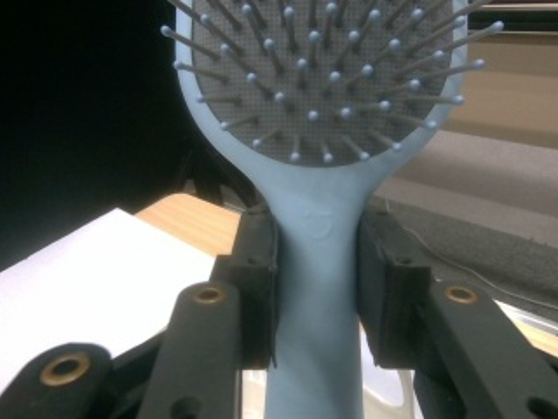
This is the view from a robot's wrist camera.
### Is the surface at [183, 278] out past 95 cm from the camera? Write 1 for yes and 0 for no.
0

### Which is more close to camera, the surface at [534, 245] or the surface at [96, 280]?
surface at [96, 280]

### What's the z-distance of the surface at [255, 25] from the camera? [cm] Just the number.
8.0

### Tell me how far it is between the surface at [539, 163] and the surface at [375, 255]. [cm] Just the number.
212.1

